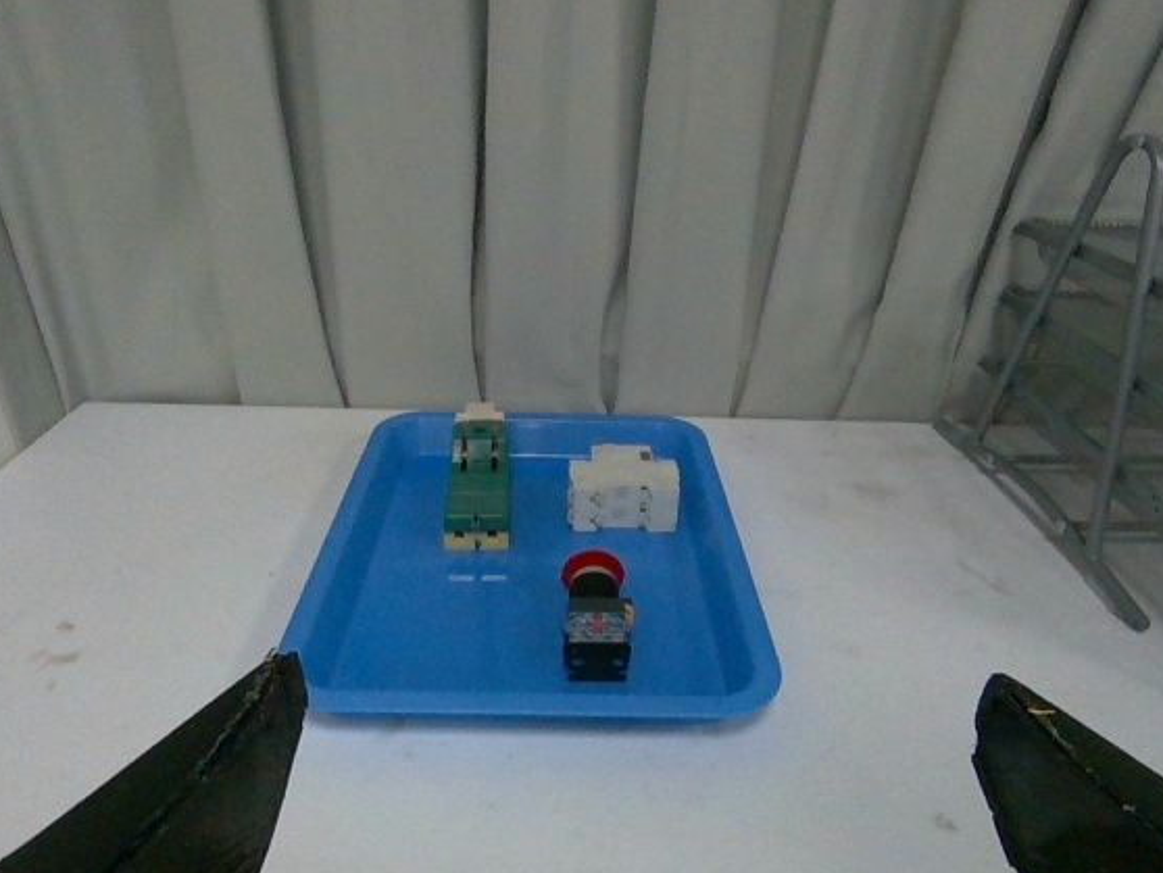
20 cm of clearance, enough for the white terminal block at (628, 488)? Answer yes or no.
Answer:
Yes.
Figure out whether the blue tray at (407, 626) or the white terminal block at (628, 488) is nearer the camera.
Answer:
The blue tray is closer.
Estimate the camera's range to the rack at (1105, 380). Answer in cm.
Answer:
It's roughly 53.4 cm from the lens.
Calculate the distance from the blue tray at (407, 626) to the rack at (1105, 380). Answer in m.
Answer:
0.472 m
